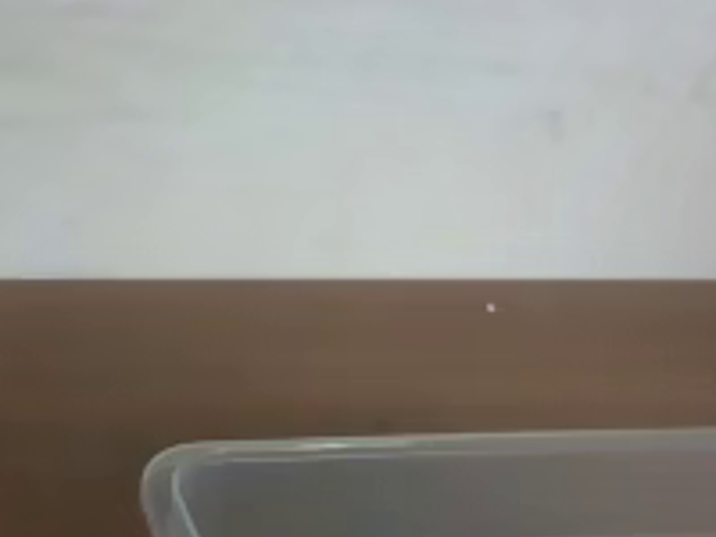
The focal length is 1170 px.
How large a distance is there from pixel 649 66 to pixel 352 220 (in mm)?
187

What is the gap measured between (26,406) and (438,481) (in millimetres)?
239

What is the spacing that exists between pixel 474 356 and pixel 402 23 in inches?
7.08

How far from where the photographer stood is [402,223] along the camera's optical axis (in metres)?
0.702

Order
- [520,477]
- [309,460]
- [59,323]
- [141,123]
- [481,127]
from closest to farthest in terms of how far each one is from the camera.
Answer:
[309,460] → [520,477] → [59,323] → [141,123] → [481,127]

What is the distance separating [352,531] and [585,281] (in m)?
0.477

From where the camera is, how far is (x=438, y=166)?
698mm

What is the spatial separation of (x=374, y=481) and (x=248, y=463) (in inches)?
1.44

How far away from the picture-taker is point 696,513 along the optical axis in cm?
35.8

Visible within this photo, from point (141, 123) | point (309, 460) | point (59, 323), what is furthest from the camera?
point (141, 123)

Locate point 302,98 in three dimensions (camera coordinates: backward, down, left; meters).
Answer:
(-0.649, -0.090, 0.032)

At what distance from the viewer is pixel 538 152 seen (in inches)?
28.38

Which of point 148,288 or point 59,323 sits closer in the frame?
point 59,323

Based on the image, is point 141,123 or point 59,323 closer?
point 59,323

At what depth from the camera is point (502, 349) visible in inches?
25.44

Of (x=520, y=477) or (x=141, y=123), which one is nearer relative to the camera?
(x=520, y=477)

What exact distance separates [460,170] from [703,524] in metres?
0.371

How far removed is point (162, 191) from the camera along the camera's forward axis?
0.633m

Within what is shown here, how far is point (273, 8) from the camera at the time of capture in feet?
2.047

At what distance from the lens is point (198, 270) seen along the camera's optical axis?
0.659 meters

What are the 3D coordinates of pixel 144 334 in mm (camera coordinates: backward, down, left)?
(-581, 32, 106)

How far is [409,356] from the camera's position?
24.22 inches

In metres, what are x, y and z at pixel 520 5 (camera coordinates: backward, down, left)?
(-0.683, -0.138, -0.081)
